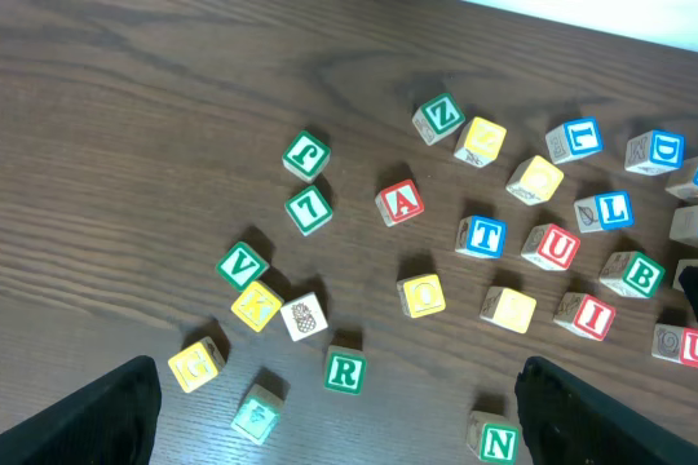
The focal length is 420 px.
1. Which direction, right or left from the camera's perspective, does the pineapple drawing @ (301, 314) travel if someone pushes it directly toward the block @ (534, 181)?
right
2. Would shifting the red-edged cube @ (400, 202) a little to the right in the picture bring it closer to the block @ (534, 181) there?
yes
3. To stop the red-edged cube @ (400, 202) from being pushed sideways into the yellow cube @ (259, 302), which side of the red-edged cube @ (400, 202) should a stopper go on, right or left, as the camera sees it?
left
4. If you slide a card upward over the picture from the bottom, which of the pineapple drawing or the red-edged cube @ (400, 202) disappears later?
the red-edged cube
